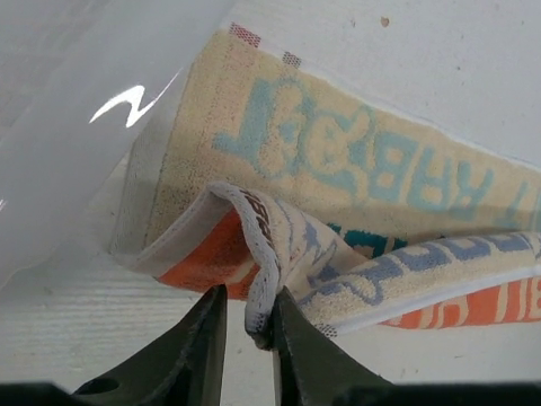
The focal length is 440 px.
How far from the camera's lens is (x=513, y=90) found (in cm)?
32.6

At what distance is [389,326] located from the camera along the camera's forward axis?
286 mm

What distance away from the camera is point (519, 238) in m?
0.328

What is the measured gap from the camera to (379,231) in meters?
0.272

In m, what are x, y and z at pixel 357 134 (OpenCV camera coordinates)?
(0.050, -0.039, 0.253)

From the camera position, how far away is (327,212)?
24.9 centimetres

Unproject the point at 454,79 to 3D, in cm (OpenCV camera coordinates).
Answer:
(12.2, -8.2, 29.1)

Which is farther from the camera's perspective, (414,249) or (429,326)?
(429,326)

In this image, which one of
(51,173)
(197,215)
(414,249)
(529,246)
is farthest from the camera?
(529,246)

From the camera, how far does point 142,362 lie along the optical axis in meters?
0.083

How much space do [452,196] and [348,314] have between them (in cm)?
14.9

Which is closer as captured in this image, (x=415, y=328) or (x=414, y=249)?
(x=414, y=249)

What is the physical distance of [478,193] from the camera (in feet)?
1.040

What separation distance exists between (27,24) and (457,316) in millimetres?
302

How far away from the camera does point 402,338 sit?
0.298 m

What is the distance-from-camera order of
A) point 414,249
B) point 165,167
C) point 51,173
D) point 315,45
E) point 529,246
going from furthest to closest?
point 529,246 > point 414,249 > point 315,45 > point 165,167 > point 51,173

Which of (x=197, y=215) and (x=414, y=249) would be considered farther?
(x=414, y=249)

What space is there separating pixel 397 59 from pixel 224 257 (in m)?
0.161

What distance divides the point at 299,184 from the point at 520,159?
0.211m

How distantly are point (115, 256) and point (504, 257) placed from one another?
255 millimetres

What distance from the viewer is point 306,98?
233 millimetres

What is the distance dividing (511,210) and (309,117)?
0.204 m

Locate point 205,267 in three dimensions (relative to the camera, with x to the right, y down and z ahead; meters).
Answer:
(-0.029, 0.029, 0.197)
